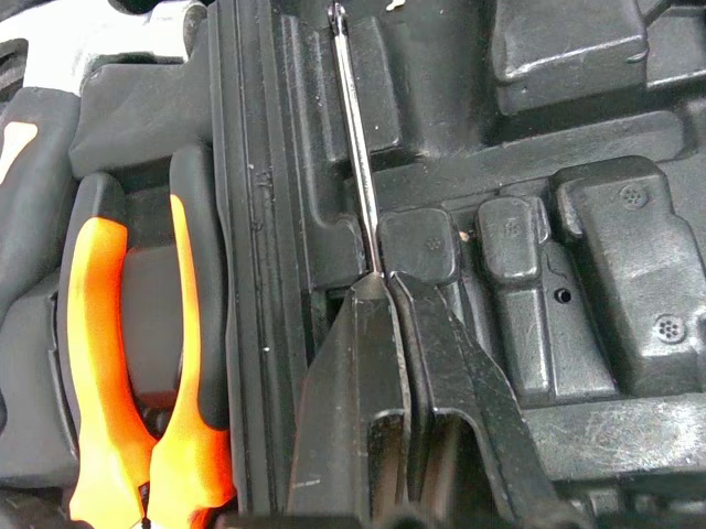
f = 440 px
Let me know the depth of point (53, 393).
0.119m
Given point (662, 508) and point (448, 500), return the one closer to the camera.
point (448, 500)
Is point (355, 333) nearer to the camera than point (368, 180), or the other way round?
point (355, 333)
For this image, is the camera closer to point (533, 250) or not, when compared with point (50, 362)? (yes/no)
yes
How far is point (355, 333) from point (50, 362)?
0.099m
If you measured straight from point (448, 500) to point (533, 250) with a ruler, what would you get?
0.057m
